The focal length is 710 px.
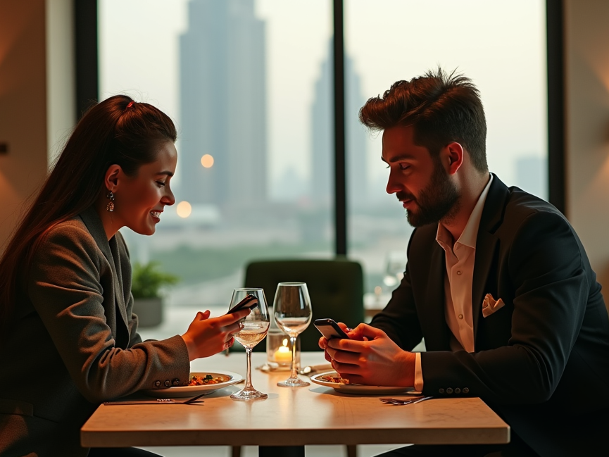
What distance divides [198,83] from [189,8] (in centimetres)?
50

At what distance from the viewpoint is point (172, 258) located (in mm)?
4638

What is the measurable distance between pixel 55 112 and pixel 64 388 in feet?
9.99

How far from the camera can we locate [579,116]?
4.20 metres

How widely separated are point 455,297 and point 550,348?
0.44 meters

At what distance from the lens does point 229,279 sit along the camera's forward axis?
4.61 metres

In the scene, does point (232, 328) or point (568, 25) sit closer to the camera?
point (232, 328)

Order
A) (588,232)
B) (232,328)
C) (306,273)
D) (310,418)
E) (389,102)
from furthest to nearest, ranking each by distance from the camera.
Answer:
1. (588,232)
2. (306,273)
3. (389,102)
4. (232,328)
5. (310,418)

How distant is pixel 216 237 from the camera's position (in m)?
4.61

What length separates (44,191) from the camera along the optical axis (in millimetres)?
1772

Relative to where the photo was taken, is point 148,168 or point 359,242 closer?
point 148,168

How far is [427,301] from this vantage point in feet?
6.57

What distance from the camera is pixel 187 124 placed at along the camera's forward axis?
459 centimetres

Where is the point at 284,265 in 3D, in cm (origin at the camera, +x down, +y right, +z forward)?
(16, -9, 314)

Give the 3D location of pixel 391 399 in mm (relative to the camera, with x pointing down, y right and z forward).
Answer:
(365, 185, 1517)

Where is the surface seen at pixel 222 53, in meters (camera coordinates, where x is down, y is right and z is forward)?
(-1.14, -0.53, 4.58)

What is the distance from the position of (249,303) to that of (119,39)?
3.53m

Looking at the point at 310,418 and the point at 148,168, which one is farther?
the point at 148,168

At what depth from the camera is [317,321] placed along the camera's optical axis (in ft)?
5.22

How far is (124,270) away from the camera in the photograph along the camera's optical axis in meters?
2.02

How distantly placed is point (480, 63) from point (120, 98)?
123 inches

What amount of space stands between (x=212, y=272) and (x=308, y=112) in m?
1.21

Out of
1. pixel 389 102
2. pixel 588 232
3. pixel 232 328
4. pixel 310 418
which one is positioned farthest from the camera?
pixel 588 232
